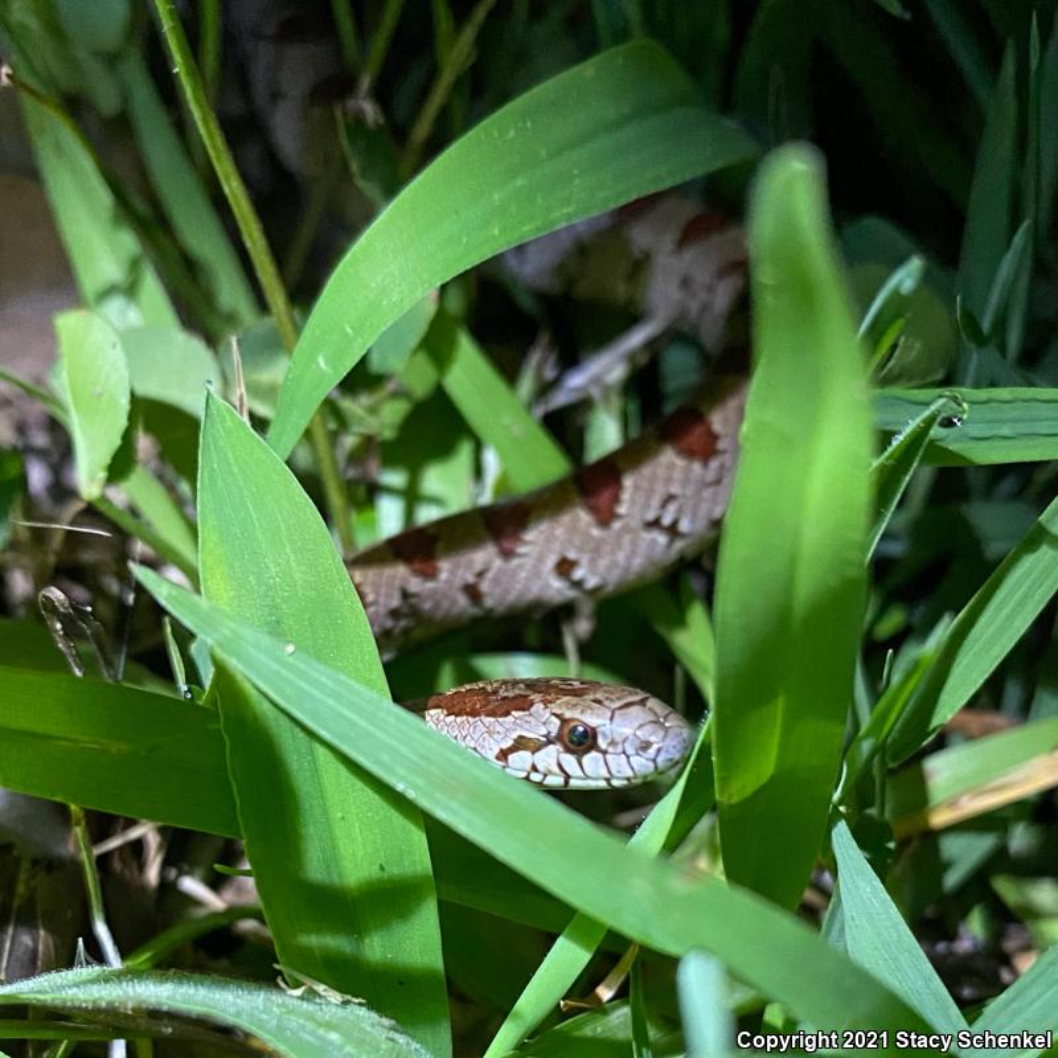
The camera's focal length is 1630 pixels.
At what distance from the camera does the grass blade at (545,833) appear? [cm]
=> 15.0 cm
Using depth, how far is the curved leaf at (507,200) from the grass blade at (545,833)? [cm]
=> 8.3 cm
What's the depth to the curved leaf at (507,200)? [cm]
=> 19.7 cm
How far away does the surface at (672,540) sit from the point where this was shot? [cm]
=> 25.5 cm
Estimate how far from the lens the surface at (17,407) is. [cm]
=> 27.1 cm
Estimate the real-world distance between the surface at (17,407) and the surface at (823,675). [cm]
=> 16.0 cm
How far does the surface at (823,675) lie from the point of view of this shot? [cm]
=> 16.5 cm
